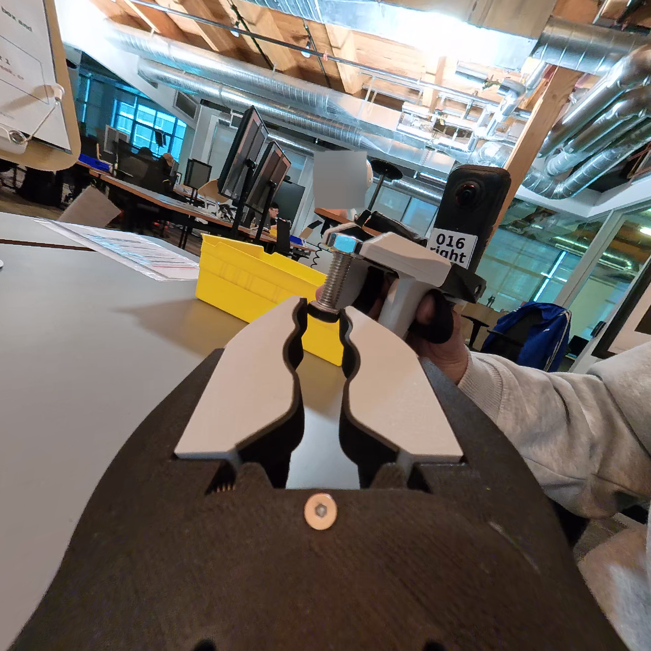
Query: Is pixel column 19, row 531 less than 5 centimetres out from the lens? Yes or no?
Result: No.
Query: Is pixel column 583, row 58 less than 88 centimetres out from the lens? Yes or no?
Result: No.
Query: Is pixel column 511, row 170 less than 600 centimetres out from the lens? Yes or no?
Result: Yes.
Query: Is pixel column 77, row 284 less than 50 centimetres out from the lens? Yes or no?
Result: Yes.
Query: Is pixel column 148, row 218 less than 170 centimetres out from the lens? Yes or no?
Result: No.
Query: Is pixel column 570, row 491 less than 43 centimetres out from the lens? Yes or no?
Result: Yes.
